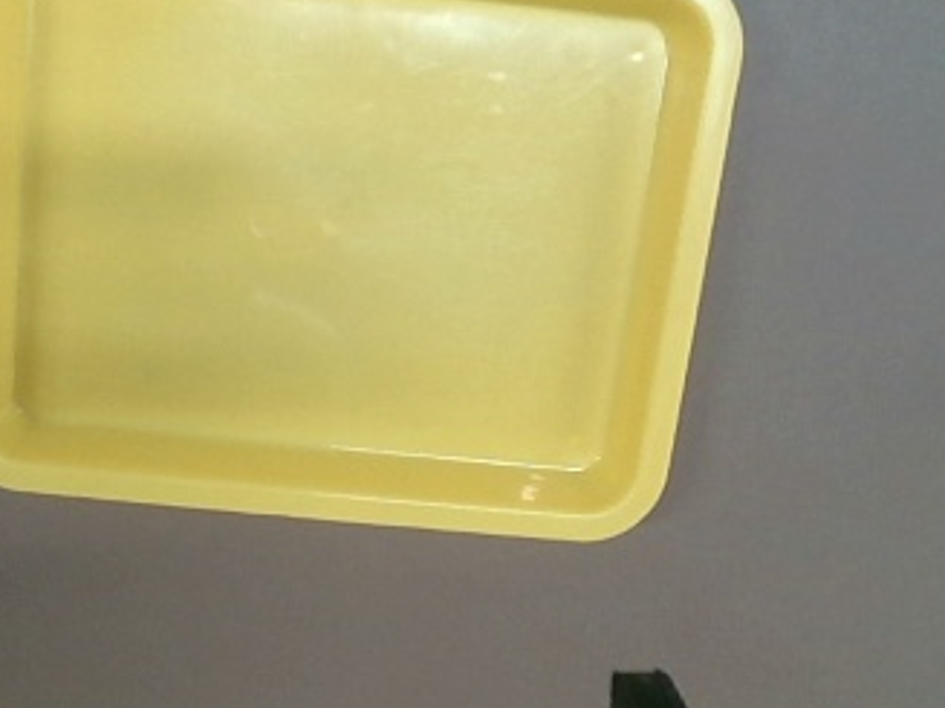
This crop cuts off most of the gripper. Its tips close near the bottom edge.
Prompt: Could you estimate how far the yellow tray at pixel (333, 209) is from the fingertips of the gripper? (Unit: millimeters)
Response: 366

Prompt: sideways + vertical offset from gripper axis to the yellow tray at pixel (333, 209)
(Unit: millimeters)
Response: right by 4, then up by 54

